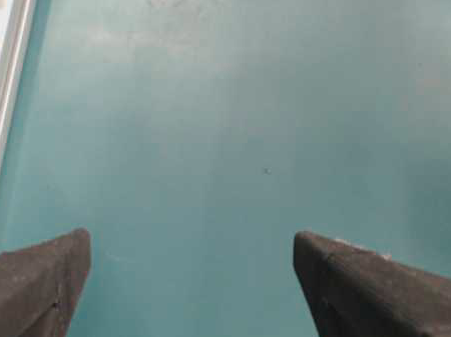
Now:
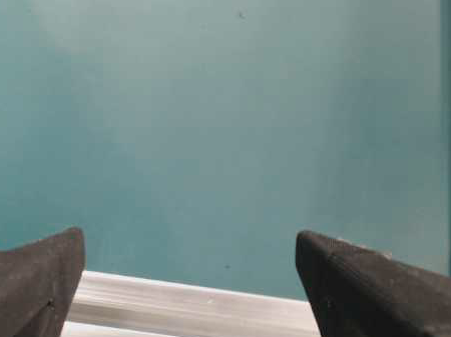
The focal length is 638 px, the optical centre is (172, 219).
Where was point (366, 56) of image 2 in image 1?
[405, 204]
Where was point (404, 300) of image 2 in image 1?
on the gripper
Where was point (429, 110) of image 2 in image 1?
out of view
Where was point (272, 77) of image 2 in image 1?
hidden
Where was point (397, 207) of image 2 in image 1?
out of view
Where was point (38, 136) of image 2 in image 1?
hidden
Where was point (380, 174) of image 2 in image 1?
out of view
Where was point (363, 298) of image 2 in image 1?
on the gripper
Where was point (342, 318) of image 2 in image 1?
on the gripper
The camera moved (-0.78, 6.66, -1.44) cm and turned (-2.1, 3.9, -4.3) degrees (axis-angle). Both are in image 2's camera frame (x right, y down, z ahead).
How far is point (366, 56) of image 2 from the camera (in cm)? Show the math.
Same point in image 1: (405, 204)
Lens distortion: small
Corrected for the turn = (405, 204) rotated by (2.1, -3.9, 4.3) degrees = (358, 197)
Parallax in y = 197 − 56 = 141 px
Pixels from centre = 197 − 219 = -22 px
Depth = (focal length × move down − pixels from centre × move ahead) / parallax = (638 × 6.66 − (-22) × (-1.44)) / 141 = (4249.08 − 31.68) / 141 = 4217.4 / 141 = 29.9 cm
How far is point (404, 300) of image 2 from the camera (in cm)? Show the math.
Same point in image 1: it moves with the camera, so can't triangulate
Depth ≈ 10.8 cm
